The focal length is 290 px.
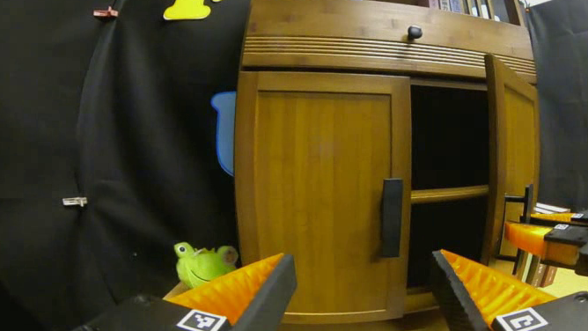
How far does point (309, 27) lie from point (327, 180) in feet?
0.948

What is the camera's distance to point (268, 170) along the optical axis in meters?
0.442

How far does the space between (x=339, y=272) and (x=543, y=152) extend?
121.1 centimetres

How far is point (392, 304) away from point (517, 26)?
27.59 inches

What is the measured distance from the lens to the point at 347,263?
46.0 centimetres

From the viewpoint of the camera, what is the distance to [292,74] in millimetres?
423

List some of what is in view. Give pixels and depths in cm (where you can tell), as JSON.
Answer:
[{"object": "shelf", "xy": [448, 193], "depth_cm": 45.4}, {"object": "open door", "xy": [516, 147]}, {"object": "dark vertical handle", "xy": [392, 217], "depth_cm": 40.7}, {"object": "wooden shoe cabinet", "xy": [327, 41], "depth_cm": 41.7}, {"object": "drawer knob", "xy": [415, 33], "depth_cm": 38.2}, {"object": "green frog toy", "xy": [202, 263], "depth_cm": 55.6}]

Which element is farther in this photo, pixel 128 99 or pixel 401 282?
pixel 128 99

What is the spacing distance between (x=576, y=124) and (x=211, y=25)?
1.594 metres

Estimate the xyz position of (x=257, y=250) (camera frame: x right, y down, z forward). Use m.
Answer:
(-0.067, 0.162, 0.456)

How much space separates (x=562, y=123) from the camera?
0.840m

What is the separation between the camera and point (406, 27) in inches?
15.86

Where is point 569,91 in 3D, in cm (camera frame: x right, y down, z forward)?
(123.7, -33.8, 77.5)

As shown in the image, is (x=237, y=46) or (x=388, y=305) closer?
(x=388, y=305)

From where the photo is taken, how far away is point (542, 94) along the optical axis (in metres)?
0.917

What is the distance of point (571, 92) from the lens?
0.767 metres

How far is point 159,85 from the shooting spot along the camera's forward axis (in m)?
0.838
